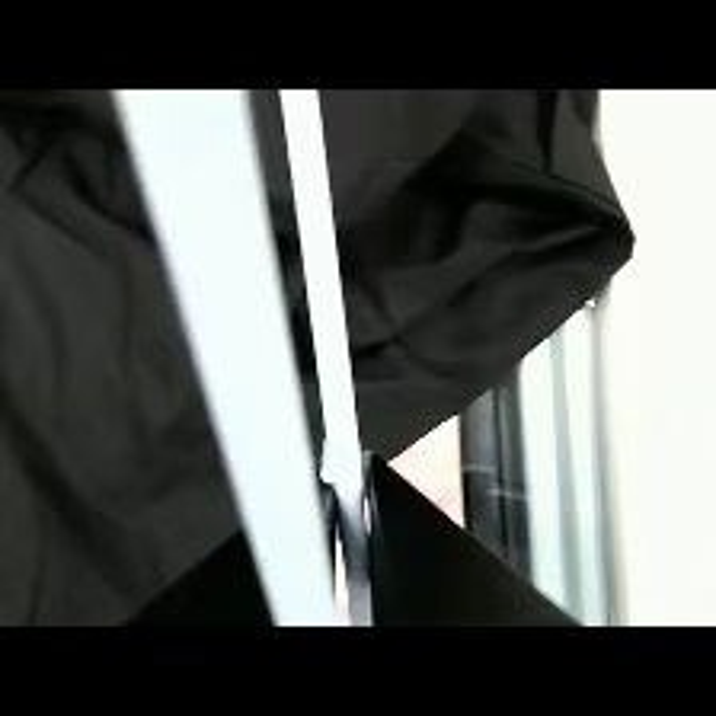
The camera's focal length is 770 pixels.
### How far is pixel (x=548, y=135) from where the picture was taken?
0.326m

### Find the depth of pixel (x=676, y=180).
0.346m

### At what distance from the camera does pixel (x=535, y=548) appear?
0.338m

